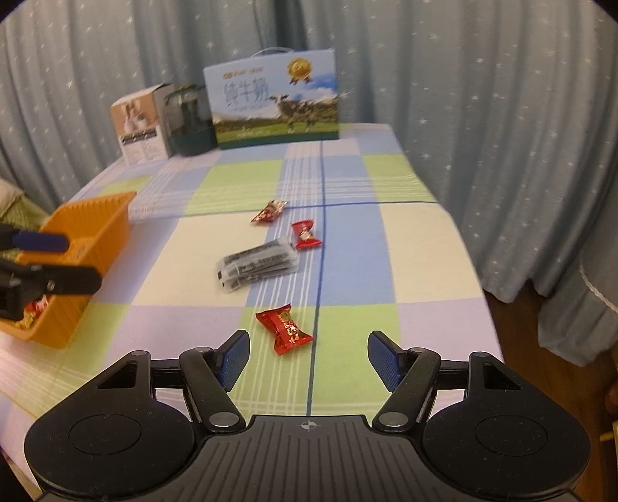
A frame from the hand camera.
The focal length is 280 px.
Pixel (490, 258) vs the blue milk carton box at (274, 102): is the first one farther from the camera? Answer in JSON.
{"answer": true}

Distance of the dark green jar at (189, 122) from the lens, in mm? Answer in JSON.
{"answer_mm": 558}

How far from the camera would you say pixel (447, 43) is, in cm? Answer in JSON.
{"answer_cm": 51.9}

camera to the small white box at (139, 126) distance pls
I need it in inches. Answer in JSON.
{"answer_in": 21.7}

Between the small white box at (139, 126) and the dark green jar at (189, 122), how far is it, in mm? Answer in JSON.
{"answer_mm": 140}

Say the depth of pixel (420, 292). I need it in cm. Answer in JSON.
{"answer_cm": 27.6}

